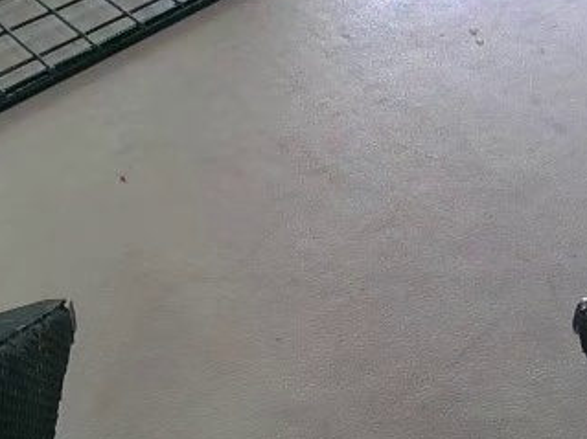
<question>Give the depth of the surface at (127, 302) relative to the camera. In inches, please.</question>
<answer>~5.5 in</answer>
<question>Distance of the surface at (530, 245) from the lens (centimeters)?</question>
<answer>~16.1 cm</answer>
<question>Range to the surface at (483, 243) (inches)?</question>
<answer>~6.3 in</answer>
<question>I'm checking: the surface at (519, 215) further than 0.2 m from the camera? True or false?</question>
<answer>False</answer>
